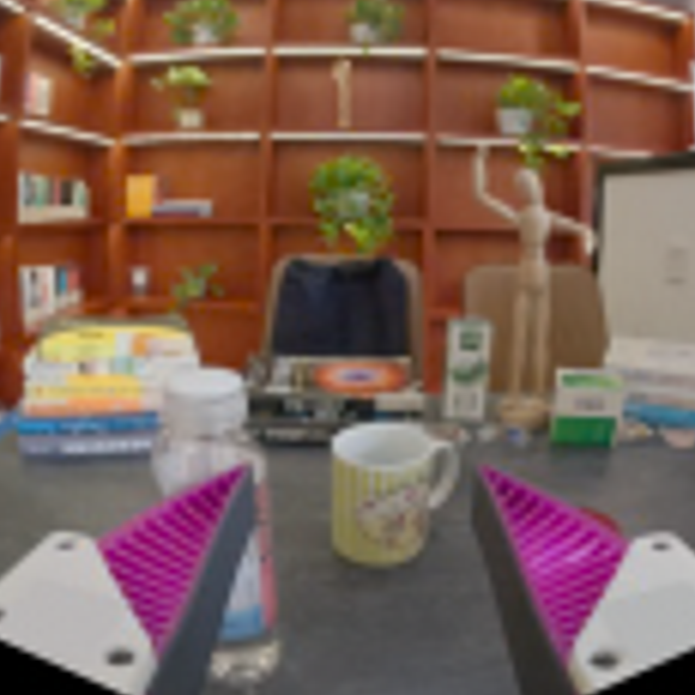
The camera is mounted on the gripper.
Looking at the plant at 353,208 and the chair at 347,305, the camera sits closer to the chair.
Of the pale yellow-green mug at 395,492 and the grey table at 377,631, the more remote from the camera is the pale yellow-green mug.
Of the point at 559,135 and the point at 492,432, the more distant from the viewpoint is the point at 559,135.
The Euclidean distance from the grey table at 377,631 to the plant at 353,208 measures 2.26 m.
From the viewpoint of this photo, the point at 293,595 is 0.36 m away.
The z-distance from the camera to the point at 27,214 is 2.01 m.
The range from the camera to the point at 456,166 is 2.57 m.
